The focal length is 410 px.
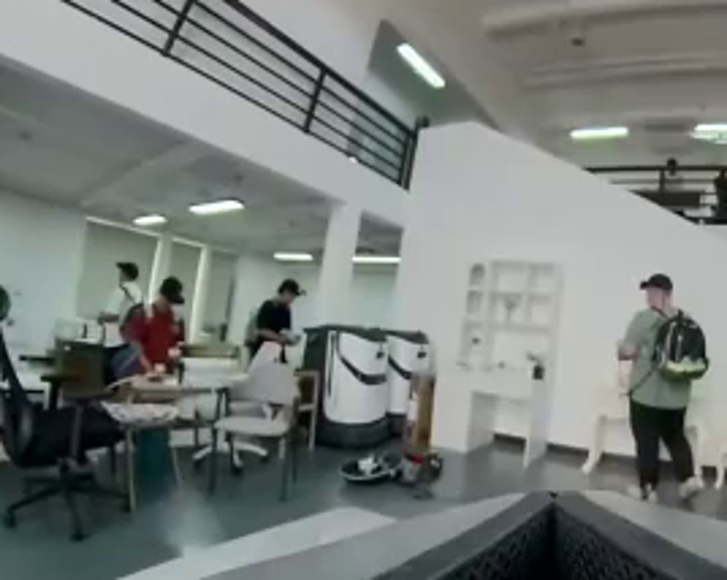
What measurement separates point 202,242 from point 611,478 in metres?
7.53

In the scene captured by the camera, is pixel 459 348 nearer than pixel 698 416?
No

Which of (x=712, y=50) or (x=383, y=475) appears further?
(x=712, y=50)

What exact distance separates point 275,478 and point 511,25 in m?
6.25

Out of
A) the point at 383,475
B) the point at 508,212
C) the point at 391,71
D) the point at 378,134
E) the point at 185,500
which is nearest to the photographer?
the point at 185,500

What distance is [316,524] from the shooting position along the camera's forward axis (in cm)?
82.5

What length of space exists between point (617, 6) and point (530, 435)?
5528 mm

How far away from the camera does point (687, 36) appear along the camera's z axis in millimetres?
4039

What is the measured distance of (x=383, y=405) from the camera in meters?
3.77

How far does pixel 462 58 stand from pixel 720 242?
448.6cm

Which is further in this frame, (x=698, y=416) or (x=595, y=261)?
(x=595, y=261)

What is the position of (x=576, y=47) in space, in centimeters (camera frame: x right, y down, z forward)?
(297.3, -389.1, 523.8)

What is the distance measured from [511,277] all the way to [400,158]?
2.22 meters

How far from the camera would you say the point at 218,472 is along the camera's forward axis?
2.78 metres

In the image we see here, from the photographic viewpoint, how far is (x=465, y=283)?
164.21 inches

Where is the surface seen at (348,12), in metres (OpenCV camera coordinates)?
(-0.370, -3.013, 4.245)

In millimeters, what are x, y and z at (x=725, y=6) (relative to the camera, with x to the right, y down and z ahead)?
(4261, -3941, 3280)

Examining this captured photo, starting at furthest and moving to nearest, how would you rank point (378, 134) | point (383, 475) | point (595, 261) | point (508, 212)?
point (378, 134) > point (508, 212) > point (595, 261) > point (383, 475)

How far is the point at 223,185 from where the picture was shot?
191.18 inches

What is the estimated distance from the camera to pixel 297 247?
7461 mm

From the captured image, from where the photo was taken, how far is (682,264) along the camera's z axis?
110.91 inches

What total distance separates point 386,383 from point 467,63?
15.517 feet

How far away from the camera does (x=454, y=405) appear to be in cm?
367.6
